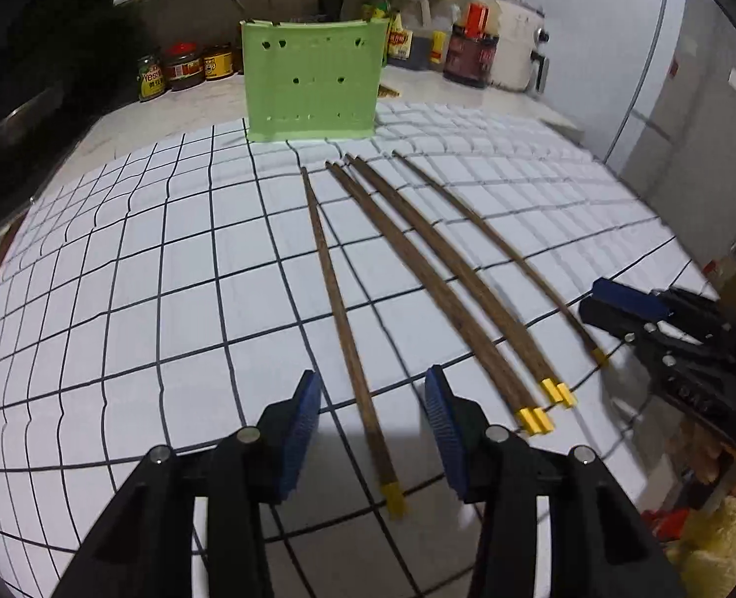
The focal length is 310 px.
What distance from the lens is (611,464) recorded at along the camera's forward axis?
0.373ft

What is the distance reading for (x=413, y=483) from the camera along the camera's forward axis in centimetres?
11.1

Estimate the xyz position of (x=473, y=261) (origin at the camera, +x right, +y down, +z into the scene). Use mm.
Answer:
(70, -25, 192)

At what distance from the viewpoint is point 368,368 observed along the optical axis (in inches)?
5.61

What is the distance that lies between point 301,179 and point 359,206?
5.9 cm

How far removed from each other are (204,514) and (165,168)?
30.0 cm

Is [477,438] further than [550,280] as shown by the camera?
No

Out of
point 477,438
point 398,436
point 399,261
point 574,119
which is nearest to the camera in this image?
point 477,438

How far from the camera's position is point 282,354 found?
0.464 feet

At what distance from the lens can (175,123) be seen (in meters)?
0.33

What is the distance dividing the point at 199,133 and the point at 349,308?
31.6 cm

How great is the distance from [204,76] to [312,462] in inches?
30.41

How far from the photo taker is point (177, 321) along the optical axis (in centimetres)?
14.5

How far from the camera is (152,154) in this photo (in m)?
0.26

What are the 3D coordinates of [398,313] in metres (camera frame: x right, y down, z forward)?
(0.016, 0.008, 0.163)

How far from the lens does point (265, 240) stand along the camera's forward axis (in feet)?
0.62

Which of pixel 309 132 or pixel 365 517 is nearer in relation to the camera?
pixel 365 517
